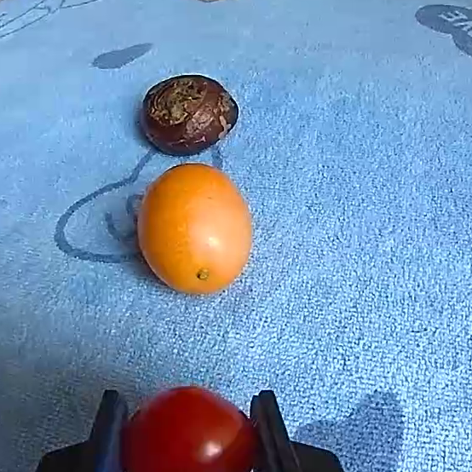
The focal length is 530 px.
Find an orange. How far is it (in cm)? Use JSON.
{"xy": [192, 215], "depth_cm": 15.4}
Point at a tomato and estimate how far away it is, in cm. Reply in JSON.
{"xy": [187, 442], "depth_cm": 10.2}
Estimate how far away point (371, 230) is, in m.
0.176
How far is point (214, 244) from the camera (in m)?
0.154
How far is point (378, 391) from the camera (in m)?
0.138
